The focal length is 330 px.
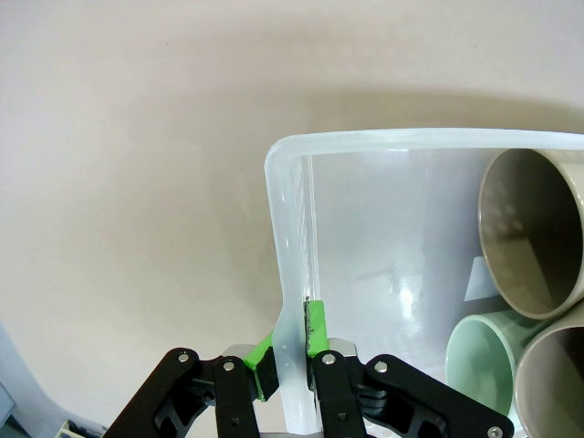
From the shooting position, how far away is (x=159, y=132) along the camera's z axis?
0.192m

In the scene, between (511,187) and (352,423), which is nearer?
(352,423)

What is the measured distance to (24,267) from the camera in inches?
10.08

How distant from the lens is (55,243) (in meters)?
0.237

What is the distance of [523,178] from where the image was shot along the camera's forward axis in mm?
175

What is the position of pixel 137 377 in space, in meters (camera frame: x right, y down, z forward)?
(-0.160, 0.159, 0.291)

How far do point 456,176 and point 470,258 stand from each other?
60mm

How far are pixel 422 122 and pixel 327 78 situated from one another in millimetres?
60

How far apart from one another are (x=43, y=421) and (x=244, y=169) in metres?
0.651

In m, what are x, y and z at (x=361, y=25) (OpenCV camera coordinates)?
(0.039, -0.109, 0.156)

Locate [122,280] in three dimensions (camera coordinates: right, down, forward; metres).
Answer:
(-0.138, 0.046, 0.243)

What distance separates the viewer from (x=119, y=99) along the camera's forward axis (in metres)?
0.184

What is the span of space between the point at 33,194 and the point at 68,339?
166 mm

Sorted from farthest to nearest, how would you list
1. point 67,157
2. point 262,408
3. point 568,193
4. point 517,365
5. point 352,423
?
point 262,408, point 67,157, point 568,193, point 517,365, point 352,423

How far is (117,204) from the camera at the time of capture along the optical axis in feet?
0.709

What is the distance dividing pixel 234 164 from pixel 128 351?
218 mm

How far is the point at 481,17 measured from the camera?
5.66 inches

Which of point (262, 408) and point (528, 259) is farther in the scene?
point (262, 408)

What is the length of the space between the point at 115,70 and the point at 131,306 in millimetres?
186

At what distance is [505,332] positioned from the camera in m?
0.157

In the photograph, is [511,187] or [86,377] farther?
[86,377]

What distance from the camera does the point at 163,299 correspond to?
24.4cm

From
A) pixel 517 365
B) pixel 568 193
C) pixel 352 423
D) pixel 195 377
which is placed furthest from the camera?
pixel 568 193
